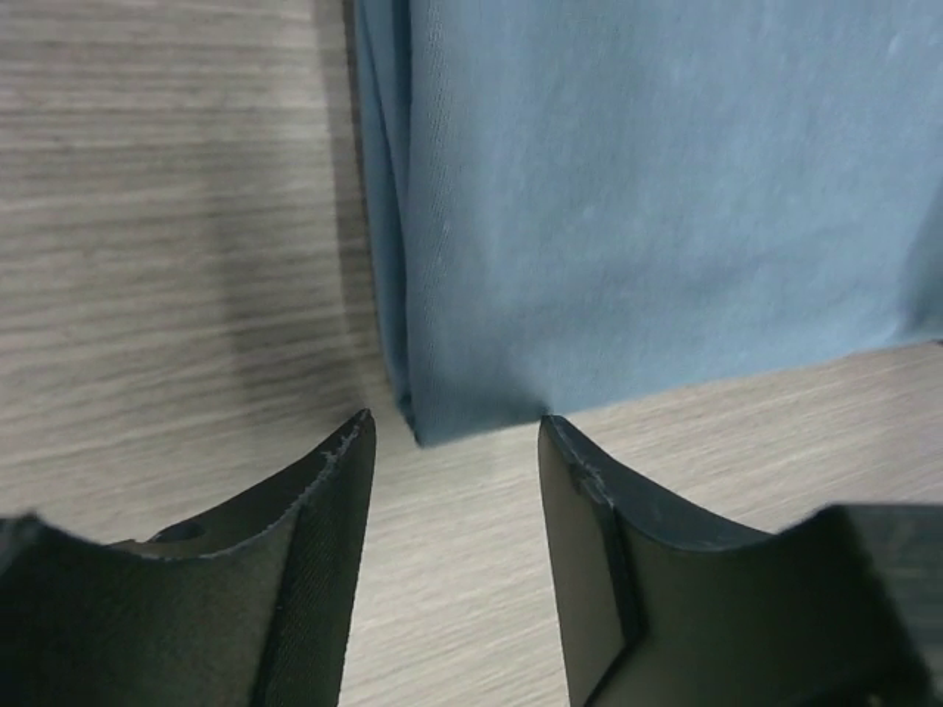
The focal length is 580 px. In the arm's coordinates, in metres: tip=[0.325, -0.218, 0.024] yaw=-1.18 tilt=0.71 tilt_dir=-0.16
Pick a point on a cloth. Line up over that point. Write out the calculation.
Cloth: pixel (634, 198)
Where the gripper would land: (459, 427)
Offset right in the image ≈ 0.046 m
Offset up in the image ≈ 0.057 m
Image right, in the arm's axes = (cos(yaw), sin(yaw)) = (cos(-1.18), sin(-1.18)) = (0.381, -0.925)
Image up, in the arm's axes = (-sin(yaw), cos(yaw)) = (0.925, 0.381)
Move = offset right * image right + offset up * image up = 0.046 * (0.381, -0.925) + 0.057 * (0.925, 0.381) = (0.070, -0.021) m
New position = tip + move = (0.325, -0.218) + (0.070, -0.021) = (0.395, -0.239) m
Length of the move = sqrt(0.070^2 + (-0.021)^2) = 0.073 m
Lined up to begin with (within 0.02 m)? 0.073 >= 0.02, so no
